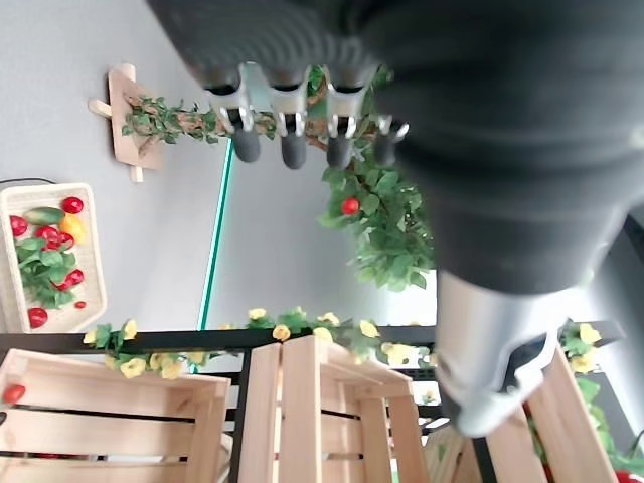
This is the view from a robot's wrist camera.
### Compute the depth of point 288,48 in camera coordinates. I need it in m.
about 0.071 m

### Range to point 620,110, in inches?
about 1.8 in

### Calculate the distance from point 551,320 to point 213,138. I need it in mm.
about 954 mm

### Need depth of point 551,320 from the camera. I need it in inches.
about 2.7 in

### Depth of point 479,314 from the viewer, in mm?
about 71 mm

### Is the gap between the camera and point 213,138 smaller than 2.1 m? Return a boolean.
true

